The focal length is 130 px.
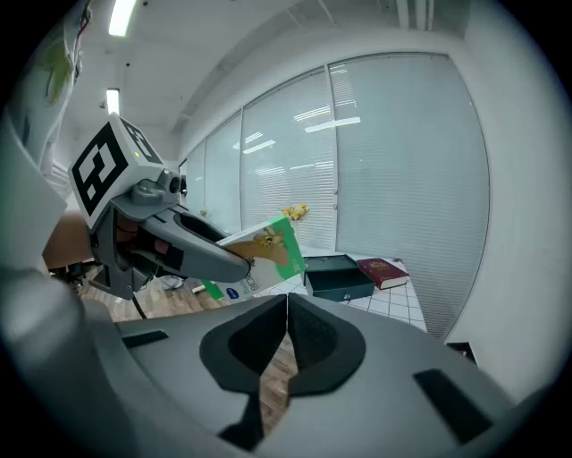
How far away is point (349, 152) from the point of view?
32.95 inches

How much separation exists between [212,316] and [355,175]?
3.352 ft

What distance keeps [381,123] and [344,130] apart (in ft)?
0.87

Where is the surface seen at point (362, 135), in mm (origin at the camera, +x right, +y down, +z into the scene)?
(529, -643, 766)

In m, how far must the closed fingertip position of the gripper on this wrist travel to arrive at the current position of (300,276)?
0.53

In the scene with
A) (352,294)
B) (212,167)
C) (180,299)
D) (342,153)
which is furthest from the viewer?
(212,167)

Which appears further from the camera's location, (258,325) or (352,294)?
(352,294)

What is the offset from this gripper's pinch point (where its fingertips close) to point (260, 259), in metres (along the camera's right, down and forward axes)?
(-0.021, -0.018, 0.034)

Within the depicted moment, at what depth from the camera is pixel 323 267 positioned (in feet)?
1.84

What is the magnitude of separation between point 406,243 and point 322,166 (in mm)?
799

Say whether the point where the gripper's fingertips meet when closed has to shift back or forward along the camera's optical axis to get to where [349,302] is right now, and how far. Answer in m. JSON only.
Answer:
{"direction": "forward", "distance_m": 0.305}

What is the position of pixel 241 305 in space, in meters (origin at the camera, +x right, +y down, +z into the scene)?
(-0.030, 0.052, 0.081)

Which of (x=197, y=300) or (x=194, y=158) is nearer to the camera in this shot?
(x=197, y=300)

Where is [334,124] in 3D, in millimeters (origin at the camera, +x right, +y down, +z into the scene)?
(364, -779, 850)

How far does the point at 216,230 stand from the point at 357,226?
92.8 centimetres

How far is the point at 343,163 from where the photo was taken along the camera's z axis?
2.866 feet

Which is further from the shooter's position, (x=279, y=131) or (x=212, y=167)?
(x=212, y=167)

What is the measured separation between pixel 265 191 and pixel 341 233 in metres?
0.80

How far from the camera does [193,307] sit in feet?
4.12

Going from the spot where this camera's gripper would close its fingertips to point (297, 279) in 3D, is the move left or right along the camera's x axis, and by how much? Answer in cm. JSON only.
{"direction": "right", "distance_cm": 5.4}

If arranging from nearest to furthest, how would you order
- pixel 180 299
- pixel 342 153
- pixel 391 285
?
pixel 391 285 < pixel 342 153 < pixel 180 299

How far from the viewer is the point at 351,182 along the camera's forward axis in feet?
2.83

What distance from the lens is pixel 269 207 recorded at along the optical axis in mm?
1288

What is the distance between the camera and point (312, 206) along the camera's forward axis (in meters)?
1.04

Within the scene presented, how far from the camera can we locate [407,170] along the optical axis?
2.119 feet

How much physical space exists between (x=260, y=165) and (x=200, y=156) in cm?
171.4

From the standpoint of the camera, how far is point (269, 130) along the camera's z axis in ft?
3.89
